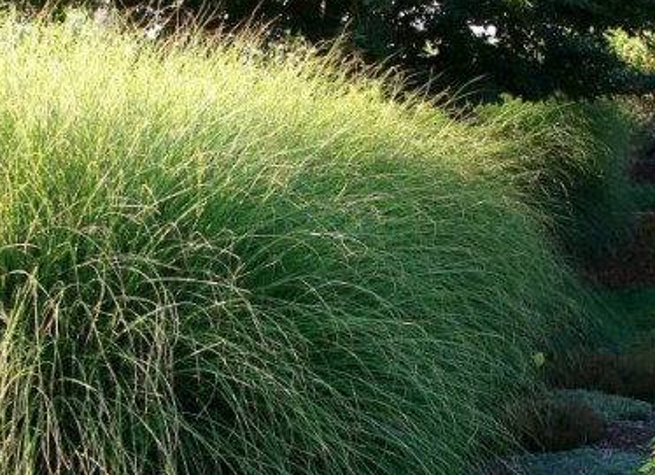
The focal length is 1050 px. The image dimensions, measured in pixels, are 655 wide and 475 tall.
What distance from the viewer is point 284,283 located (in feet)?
10.5

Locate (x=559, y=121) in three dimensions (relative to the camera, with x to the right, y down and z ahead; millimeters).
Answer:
(2004, -1006, 9198)

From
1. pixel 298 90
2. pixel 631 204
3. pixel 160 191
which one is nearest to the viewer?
pixel 160 191

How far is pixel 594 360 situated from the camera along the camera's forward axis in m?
5.90

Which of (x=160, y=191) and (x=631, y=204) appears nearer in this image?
(x=160, y=191)

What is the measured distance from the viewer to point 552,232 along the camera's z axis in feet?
25.5

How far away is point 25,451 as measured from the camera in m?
2.63

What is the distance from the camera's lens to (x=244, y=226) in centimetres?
328

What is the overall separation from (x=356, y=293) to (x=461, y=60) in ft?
16.5

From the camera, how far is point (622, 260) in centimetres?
987

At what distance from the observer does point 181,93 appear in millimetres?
3875

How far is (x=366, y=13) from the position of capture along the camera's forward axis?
24.2 feet

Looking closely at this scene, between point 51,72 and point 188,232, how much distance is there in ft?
3.16

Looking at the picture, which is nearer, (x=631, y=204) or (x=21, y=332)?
(x=21, y=332)

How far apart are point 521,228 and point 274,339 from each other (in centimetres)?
252

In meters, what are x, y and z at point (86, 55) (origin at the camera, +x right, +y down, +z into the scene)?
(-0.93, -0.71, 3.98)

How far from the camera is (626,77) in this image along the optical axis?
28.4 ft

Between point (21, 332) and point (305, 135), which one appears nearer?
point (21, 332)

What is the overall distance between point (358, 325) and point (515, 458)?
143 cm

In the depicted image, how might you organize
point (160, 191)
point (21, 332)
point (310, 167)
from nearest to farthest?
point (21, 332) → point (160, 191) → point (310, 167)

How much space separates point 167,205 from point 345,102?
78.1 inches

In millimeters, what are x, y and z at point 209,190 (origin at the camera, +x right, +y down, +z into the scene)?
(-373, -149, 3287)

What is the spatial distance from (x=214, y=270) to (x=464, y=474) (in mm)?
1318
